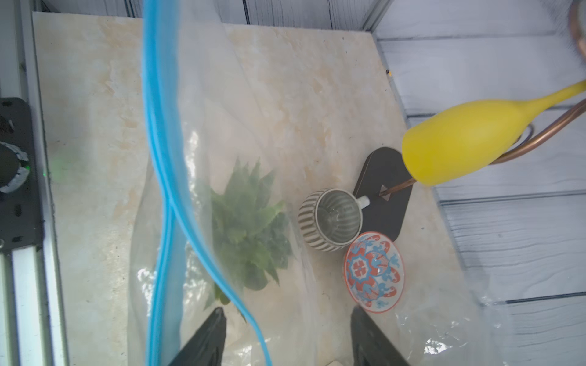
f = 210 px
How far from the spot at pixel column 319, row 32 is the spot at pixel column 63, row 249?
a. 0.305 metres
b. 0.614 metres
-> b
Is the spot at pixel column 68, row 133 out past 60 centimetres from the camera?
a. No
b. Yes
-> a
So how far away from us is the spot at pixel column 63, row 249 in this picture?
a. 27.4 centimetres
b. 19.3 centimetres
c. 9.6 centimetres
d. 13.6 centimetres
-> a
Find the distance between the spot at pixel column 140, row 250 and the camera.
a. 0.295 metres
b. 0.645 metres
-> a
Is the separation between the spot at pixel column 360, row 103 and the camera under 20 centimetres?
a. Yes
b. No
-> b
